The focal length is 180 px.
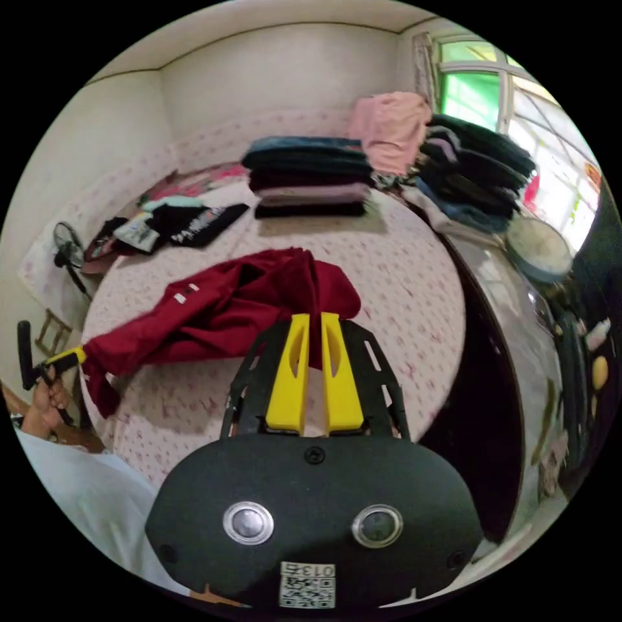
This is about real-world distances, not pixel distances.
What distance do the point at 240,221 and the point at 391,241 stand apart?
1.498 ft

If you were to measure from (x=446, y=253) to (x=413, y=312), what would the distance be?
268 millimetres

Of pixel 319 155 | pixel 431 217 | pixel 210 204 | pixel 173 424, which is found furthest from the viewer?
pixel 210 204

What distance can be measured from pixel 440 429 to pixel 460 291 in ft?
1.643

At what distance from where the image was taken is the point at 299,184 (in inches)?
16.25

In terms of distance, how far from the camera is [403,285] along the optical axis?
343 mm

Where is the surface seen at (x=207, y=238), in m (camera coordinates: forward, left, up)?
(0.447, 0.307, 0.224)

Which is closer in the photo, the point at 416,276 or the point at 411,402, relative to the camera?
the point at 411,402

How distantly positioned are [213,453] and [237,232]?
551 mm

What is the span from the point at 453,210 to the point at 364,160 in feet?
0.934

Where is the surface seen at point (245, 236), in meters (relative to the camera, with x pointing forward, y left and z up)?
(0.457, 0.186, 0.221)

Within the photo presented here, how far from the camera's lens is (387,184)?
0.811 meters

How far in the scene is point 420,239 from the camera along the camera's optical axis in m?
0.437

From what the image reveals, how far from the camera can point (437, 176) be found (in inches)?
14.67

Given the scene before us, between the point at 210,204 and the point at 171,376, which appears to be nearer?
the point at 171,376

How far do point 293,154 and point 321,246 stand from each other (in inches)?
10.00

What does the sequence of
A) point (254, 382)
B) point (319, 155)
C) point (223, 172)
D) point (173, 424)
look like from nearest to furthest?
1. point (254, 382)
2. point (173, 424)
3. point (319, 155)
4. point (223, 172)

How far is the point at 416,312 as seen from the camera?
30.7 centimetres

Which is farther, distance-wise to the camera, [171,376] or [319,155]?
[319,155]

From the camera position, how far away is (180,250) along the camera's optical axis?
0.444m

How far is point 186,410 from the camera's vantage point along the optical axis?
21.2cm

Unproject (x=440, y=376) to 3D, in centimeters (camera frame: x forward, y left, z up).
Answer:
(24.0, -20.9, -9.9)

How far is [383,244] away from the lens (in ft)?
1.371
